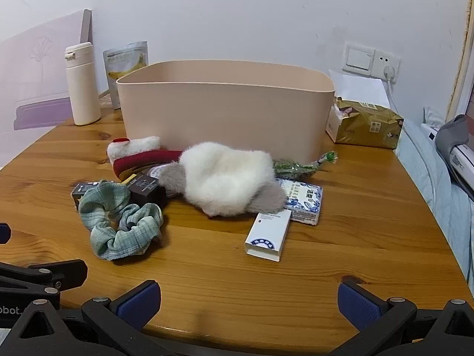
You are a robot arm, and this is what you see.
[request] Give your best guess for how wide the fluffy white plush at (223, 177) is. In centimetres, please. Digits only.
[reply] 8.7
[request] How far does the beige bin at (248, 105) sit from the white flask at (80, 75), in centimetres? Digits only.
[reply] 39.3
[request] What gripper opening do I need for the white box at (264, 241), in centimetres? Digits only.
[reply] 3.2
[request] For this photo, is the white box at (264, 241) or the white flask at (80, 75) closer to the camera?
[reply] white box
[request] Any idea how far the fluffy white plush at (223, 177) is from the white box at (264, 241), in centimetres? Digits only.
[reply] 7.8
